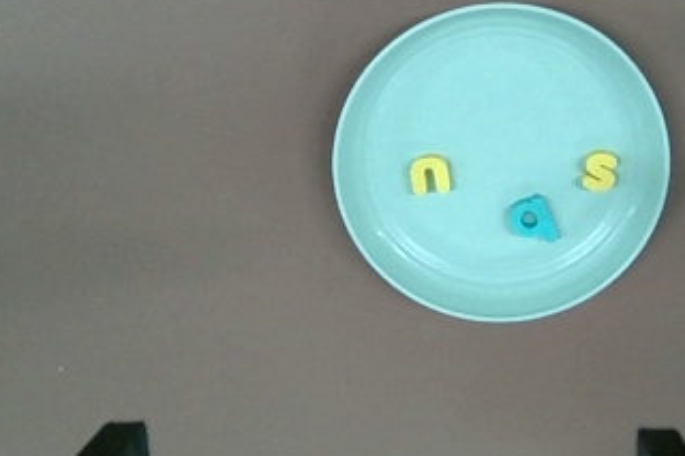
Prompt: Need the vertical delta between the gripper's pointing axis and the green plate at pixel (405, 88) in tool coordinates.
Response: Up by 54 millimetres

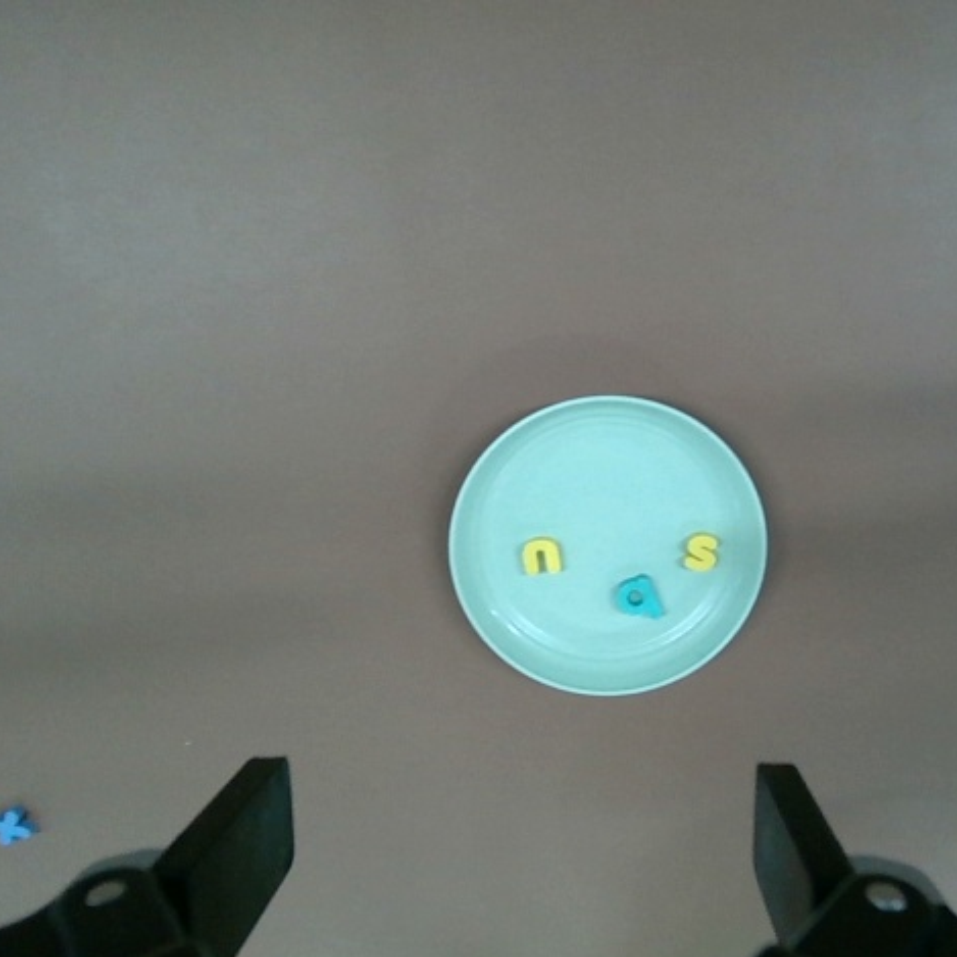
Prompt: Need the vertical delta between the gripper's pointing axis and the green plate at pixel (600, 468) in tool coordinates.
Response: Up by 36 millimetres

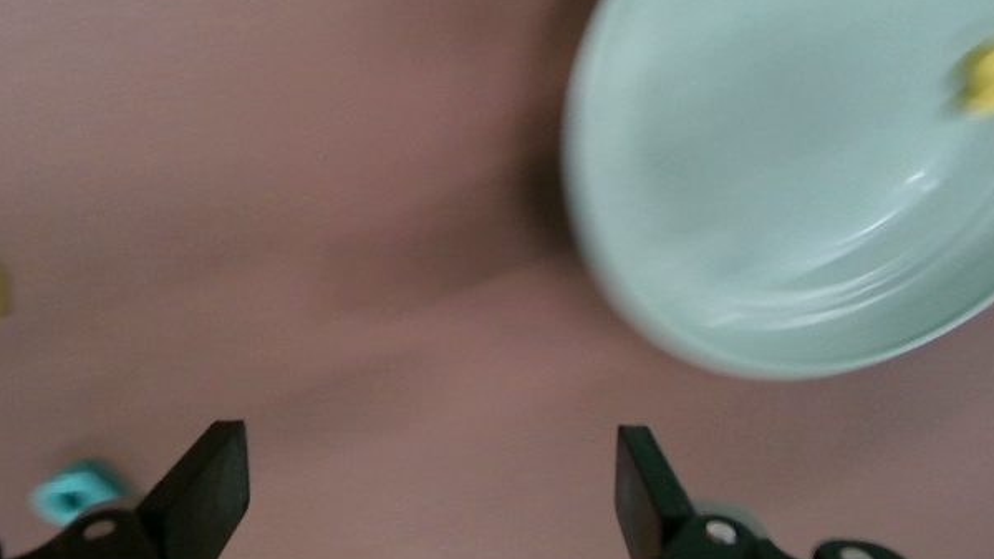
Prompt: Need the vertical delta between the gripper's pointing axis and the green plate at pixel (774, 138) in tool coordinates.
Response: Up by 76 millimetres

